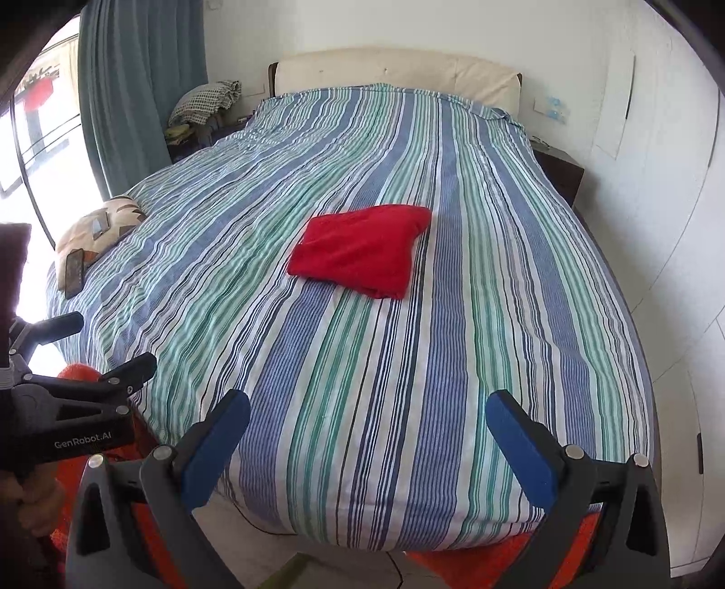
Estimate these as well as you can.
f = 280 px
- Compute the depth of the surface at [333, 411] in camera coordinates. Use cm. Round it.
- ~30 cm.
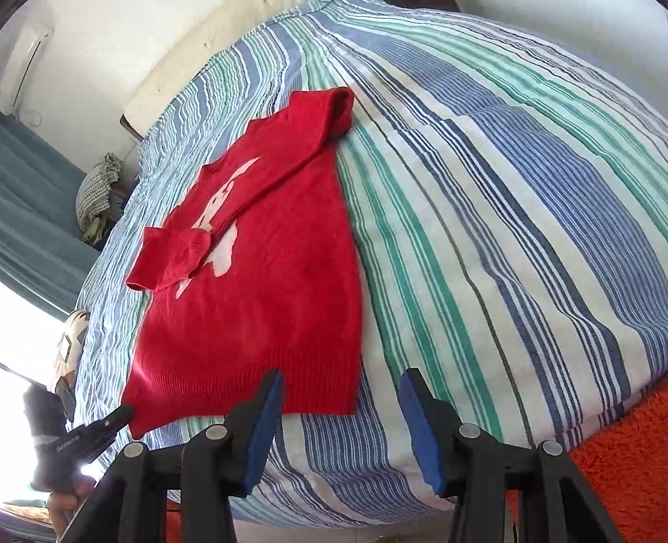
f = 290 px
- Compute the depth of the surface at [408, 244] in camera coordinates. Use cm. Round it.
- ~18 cm.
